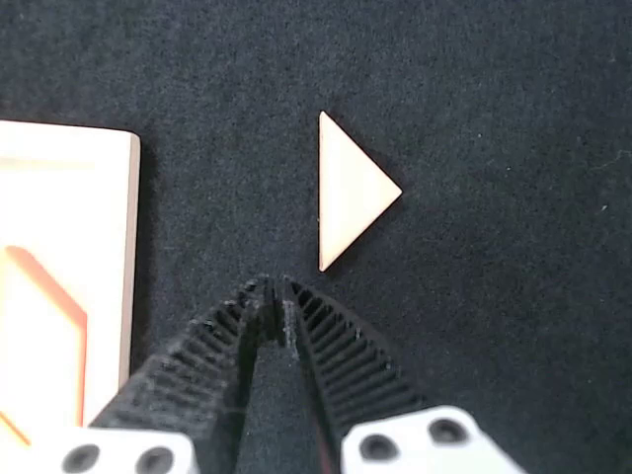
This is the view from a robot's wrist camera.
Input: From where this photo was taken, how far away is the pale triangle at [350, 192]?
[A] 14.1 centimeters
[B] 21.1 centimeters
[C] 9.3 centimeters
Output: A
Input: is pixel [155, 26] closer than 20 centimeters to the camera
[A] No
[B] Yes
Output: B
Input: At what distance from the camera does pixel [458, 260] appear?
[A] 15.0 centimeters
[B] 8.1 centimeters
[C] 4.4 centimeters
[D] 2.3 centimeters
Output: A
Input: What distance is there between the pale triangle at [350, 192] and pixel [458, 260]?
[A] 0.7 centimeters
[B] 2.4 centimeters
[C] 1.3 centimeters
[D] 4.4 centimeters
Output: D
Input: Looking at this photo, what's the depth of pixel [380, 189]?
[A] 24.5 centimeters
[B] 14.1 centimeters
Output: B
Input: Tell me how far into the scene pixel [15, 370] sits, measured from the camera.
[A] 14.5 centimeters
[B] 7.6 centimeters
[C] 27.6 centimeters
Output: A
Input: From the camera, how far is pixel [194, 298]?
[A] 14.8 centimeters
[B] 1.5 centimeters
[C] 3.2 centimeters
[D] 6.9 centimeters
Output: A
